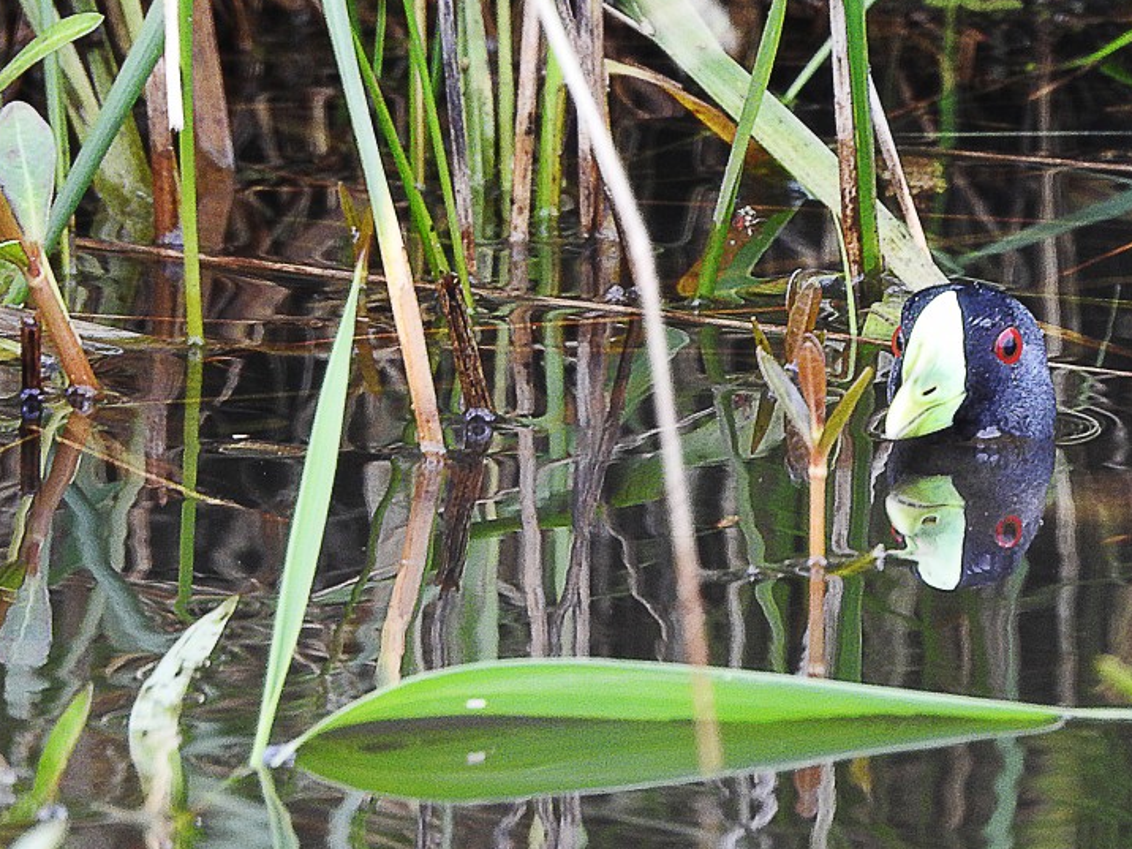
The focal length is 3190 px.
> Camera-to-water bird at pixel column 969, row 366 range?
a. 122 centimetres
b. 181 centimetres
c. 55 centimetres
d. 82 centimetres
d
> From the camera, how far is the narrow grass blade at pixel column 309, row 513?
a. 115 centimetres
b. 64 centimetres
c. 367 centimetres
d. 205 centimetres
b
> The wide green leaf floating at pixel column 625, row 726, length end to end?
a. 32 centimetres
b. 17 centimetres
b
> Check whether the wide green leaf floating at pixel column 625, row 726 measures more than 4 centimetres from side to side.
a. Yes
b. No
b
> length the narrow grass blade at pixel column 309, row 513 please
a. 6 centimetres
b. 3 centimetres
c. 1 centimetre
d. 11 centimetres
d
